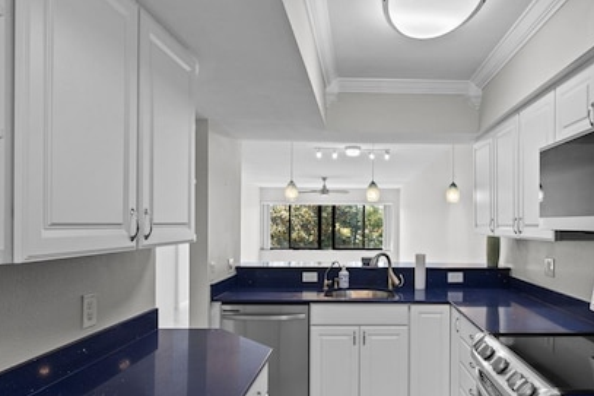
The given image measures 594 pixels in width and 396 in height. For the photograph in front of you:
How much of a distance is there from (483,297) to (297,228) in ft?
28.8

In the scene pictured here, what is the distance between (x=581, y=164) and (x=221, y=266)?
2.66 m

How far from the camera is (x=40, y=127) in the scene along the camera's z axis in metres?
1.16

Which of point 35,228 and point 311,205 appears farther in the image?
point 311,205

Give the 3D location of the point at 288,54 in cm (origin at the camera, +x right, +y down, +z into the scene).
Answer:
(-2, -62, 208)

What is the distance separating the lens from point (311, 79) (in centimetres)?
247

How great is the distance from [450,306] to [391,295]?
50cm

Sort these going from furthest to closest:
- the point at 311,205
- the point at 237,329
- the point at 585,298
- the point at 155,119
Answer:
the point at 311,205, the point at 237,329, the point at 585,298, the point at 155,119

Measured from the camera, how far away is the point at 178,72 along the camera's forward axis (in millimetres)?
1967

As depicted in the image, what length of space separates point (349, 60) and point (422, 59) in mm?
467

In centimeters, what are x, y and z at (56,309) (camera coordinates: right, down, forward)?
(-78, 38, 162)

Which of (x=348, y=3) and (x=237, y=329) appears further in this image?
(x=237, y=329)

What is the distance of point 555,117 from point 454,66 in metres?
1.04

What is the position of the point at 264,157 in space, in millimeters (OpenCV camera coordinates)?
(-427, -573, 6869)

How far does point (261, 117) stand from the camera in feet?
10.5

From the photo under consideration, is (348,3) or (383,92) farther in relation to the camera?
(383,92)

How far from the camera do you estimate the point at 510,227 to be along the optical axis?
8.72 ft

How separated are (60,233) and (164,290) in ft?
9.46

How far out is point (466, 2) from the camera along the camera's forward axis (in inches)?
57.3

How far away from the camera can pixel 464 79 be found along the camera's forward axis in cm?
322

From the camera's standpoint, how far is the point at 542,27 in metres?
2.24

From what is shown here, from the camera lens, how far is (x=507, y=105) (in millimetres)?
2701

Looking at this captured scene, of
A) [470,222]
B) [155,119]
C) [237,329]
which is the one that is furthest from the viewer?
[470,222]
